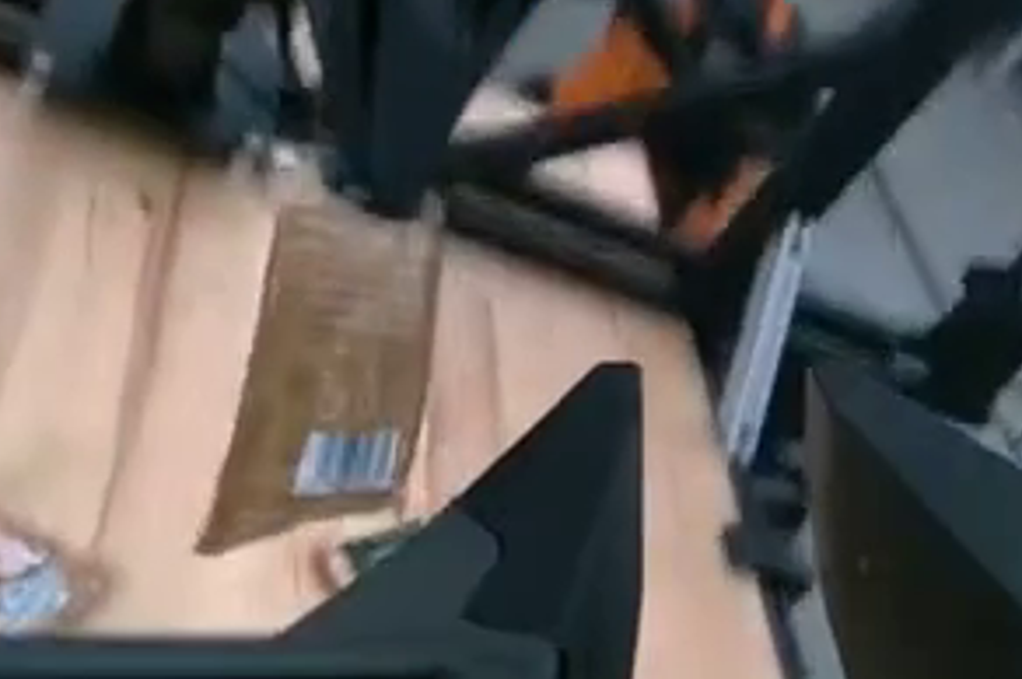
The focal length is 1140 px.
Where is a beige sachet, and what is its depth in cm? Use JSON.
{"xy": [330, 386], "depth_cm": 21.4}
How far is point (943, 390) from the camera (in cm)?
86.4
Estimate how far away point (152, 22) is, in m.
0.573
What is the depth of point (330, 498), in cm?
21.7
